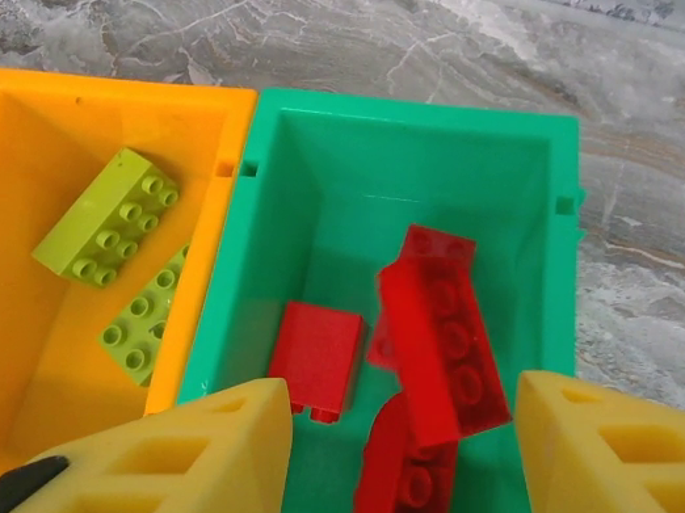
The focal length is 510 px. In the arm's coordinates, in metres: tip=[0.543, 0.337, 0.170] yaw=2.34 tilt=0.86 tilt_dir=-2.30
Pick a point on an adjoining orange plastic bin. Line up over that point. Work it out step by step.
Adjoining orange plastic bin: pixel (28, 165)
Going straight down, the gripper lands at: (424, 414)
Offset right in the picture ≈ -0.172 m
Offset up in the picture ≈ 0.104 m
Picture right, in the arm's axes = (cos(yaw), sin(yaw)) = (cos(2.34), sin(2.34)) = (-0.696, 0.718)
Picture up, in the arm's axes = (-sin(yaw), cos(yaw)) = (-0.718, -0.696)
Move = offset right × picture right + offset up × picture up = -0.172 × (-0.696, 0.718) + 0.104 × (-0.718, -0.696) = (0.045, -0.196) m
New position = tip + move = (0.543, 0.337) + (0.045, -0.196) = (0.588, 0.141) m
Length of the move = √(0.045² + (-0.196)²) = 0.201 m
Lined up before moving (within 0.02 m)? 0.201 ≥ 0.02, so no
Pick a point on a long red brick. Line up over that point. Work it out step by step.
Long red brick: pixel (441, 343)
Going straight down, the gripper lands at: (424, 414)
Offset right in the picture ≈ 0.007 m
Offset up in the picture ≈ 0.023 m
Picture right, in the arm's axes = (cos(yaw), sin(yaw)) = (cos(2.34), sin(2.34)) = (-0.696, 0.718)
Picture up, in the arm's axes = (-sin(yaw), cos(yaw)) = (-0.718, -0.696)
Move = offset right × picture right + offset up × picture up = 0.007 × (-0.696, 0.718) + 0.023 × (-0.718, -0.696) = (-0.021, -0.011) m
New position = tip + move = (0.543, 0.337) + (-0.021, -0.011) = (0.522, 0.326) m
Length of the move = √((-0.021)² + (-0.011)²) = 0.024 m
Lined up before moving (within 0.02 m)? 0.024 ≥ 0.02, so no
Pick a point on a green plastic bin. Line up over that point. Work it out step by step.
Green plastic bin: pixel (559, 244)
Going straight down, the gripper lands at: (424, 414)
Offset right in the picture ≈ 0.047 m
Offset up in the picture ≈ 0.050 m
Picture right, in the arm's axes = (cos(yaw), sin(yaw)) = (cos(2.34), sin(2.34)) = (-0.696, 0.718)
Picture up, in the arm's axes = (-sin(yaw), cos(yaw)) = (-0.718, -0.696)
Move = offset right × picture right + offset up × picture up = 0.047 × (-0.696, 0.718) + 0.050 × (-0.718, -0.696) = (-0.069, -0.001) m
New position = tip + move = (0.543, 0.337) + (-0.069, -0.001) = (0.474, 0.336) m
Length of the move = √((-0.069)² + (-0.001)²) = 0.069 m
Lined up before moving (within 0.02 m)? 0.069 ≥ 0.02, so no
